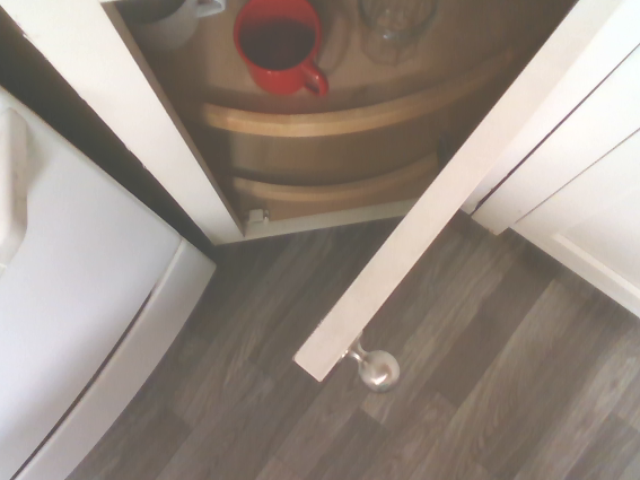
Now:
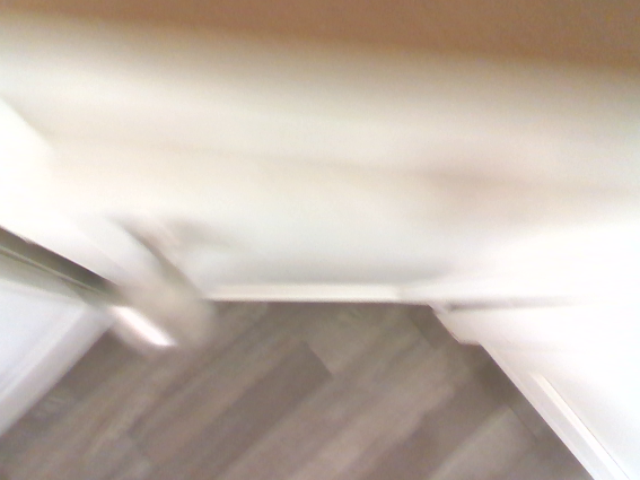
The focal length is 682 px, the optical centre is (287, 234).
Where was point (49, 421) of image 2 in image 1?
[190, 363]
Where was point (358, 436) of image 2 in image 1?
[431, 328]
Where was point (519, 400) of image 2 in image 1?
[562, 271]
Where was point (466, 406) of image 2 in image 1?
[517, 286]
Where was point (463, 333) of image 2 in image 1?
[494, 224]
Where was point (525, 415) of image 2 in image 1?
[570, 283]
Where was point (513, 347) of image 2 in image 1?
[527, 217]
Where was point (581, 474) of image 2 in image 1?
[631, 320]
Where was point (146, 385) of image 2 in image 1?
[255, 322]
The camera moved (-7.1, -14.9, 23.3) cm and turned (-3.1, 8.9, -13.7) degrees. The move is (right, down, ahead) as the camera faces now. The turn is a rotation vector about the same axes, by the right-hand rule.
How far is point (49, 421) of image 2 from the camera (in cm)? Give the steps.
Same point in image 1: (190, 363)
Lens distortion: small
With the camera's turn undone = (190, 363) rotated by (3.1, -8.9, 13.7) degrees = (56, 289)
Disparity in y = 289 - 421 = -132 px
Pixels from centre = 289 - 234 = 55 px
Depth = (focal length * move down - pixels from centre * move ahead) / disparity = (682 * (-14.9) - 55 * 23.3) / (-132) = (-10161.8 - 1281.5) / (-132) = -11443.3 / (-132) = 86.7 cm
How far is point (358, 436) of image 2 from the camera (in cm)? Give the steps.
Same point in image 1: (431, 328)
Lens distortion: small
With the camera's turn undone = (431, 328) rotated by (3.1, -8.9, 13.7) degrees = (302, 308)
Disparity in y = 308 - 436 = -128 px
Pixels from centre = 308 - 234 = 74 px
Depth = (focal length * move down - pixels from centre * move ahead) / disparity = (682 * (-14.9) - 74 * 23.3) / (-128) = (-10161.8 - 1724.2) / (-128) = -11886 / (-128) = 92.9 cm
